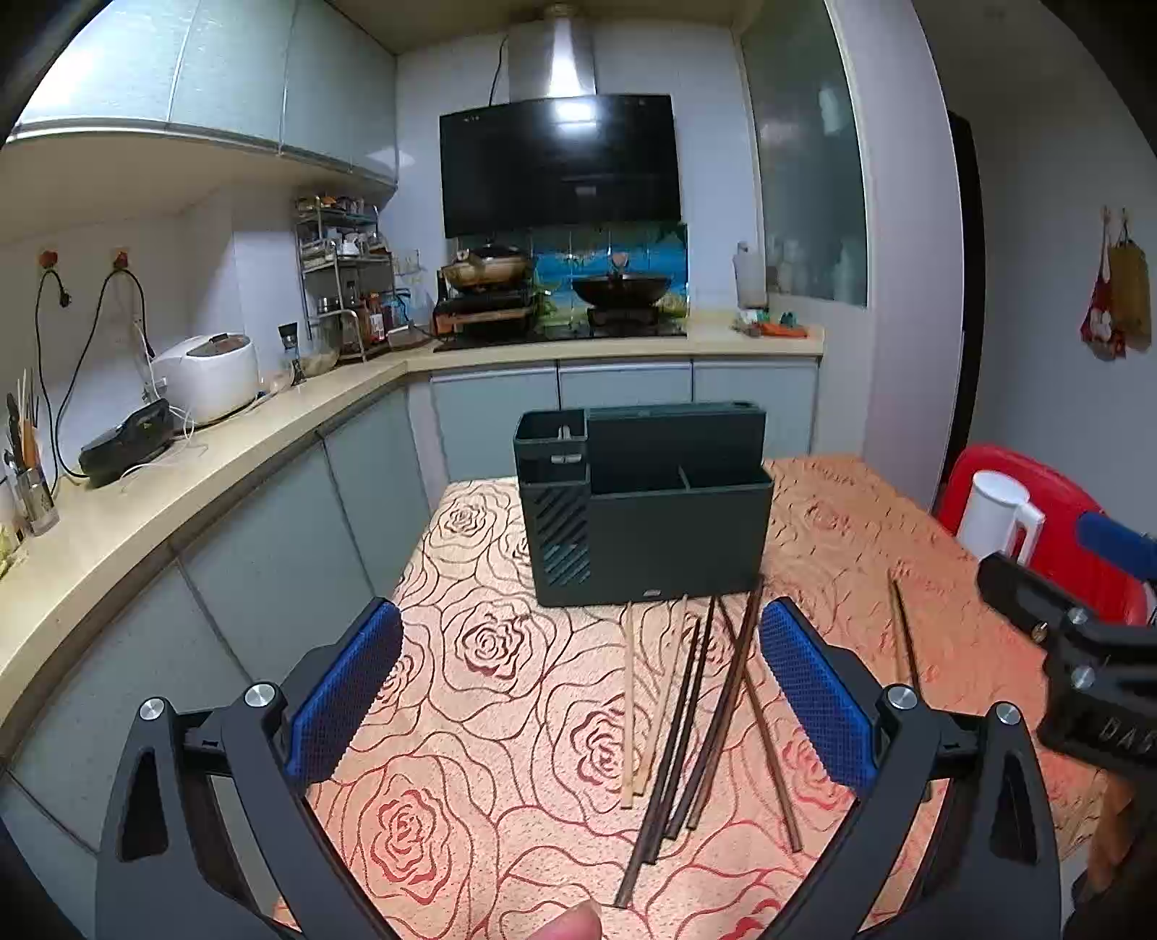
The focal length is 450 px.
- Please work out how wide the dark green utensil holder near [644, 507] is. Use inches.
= 8.1
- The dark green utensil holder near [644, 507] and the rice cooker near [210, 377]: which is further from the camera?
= rice cooker
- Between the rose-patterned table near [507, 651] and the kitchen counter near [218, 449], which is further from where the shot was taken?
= kitchen counter
